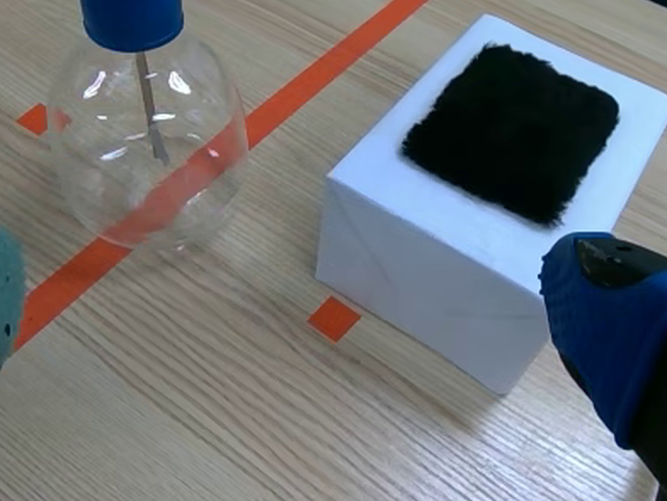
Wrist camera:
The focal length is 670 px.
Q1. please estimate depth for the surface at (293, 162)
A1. 392 mm

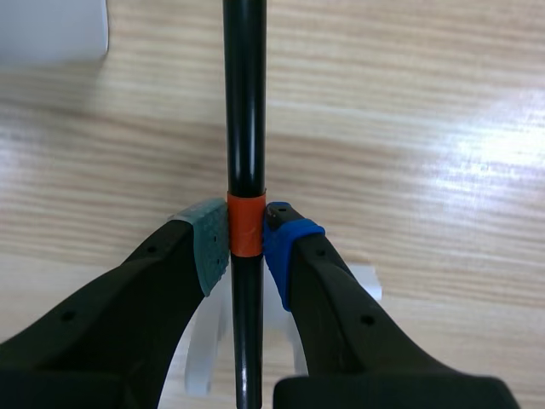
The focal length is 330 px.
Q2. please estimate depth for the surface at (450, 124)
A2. 149 mm

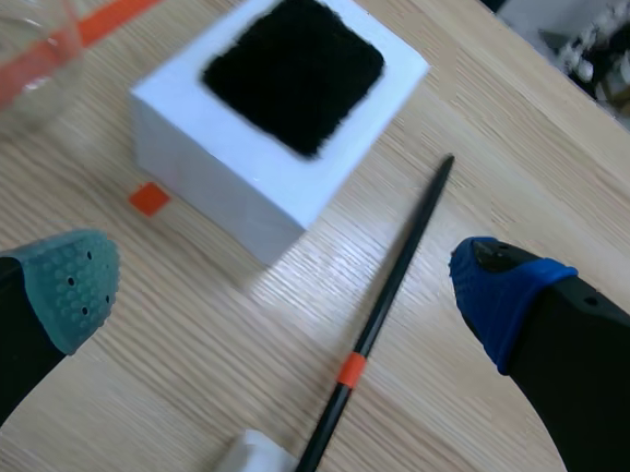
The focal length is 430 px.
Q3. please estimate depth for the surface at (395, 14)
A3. 398 mm

